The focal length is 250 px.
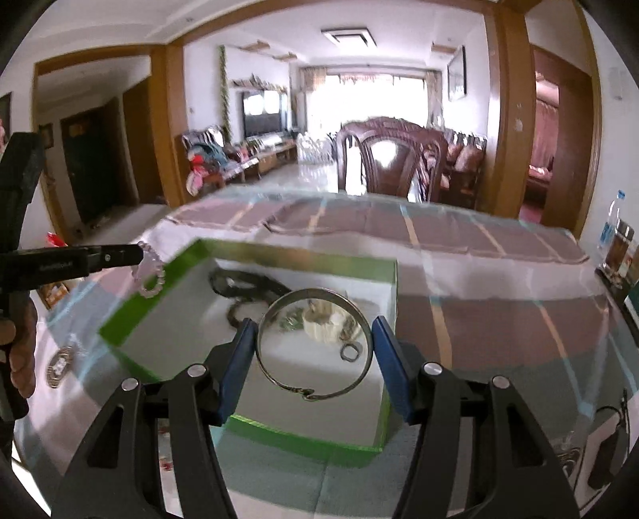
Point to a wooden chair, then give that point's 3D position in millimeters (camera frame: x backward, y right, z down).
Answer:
(389,160), at (-868, 286, -385)

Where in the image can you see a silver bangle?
[316,343]

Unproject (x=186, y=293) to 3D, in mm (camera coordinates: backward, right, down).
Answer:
(-306, -180, 47)

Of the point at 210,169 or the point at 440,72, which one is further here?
the point at 440,72

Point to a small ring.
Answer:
(350, 352)

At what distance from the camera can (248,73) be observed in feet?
11.039

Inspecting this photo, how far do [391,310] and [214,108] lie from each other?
4.041 metres

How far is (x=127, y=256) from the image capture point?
16.2cm

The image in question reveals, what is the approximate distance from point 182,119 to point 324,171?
251.3 cm

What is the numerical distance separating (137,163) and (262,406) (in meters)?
4.259

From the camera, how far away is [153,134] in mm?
2411

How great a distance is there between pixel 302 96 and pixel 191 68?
3.278 m

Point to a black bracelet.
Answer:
[244, 286]

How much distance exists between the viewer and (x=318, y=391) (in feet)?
0.693

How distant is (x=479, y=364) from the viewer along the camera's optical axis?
0.705 feet

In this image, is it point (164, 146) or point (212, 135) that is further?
point (212, 135)

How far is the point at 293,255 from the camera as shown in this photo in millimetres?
302

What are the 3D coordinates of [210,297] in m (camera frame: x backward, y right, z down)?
(-0.321, -0.148, 0.053)

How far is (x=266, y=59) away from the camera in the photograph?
3.634 m

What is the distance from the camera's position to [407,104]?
4.532m

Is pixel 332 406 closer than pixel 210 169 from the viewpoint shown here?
Yes
